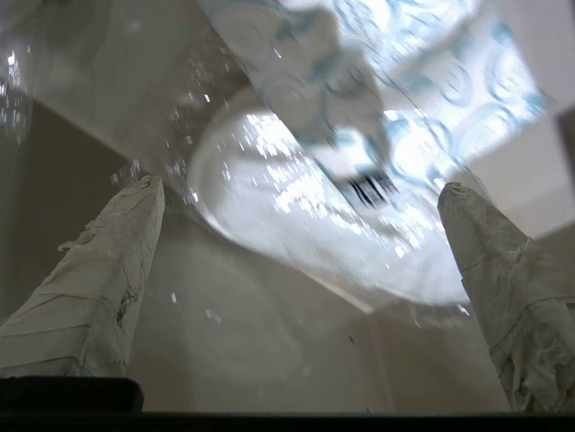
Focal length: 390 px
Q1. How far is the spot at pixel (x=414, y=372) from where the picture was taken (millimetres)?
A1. approx. 354 mm

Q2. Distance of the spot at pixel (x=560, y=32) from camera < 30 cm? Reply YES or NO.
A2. YES

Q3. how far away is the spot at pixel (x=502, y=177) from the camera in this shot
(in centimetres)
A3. approx. 28.5 cm

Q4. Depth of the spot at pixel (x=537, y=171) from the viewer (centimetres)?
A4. approx. 28.8 cm

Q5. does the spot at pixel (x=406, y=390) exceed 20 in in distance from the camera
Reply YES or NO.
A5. NO

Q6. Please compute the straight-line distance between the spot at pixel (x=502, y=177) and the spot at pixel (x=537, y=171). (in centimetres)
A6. approx. 2.8 cm

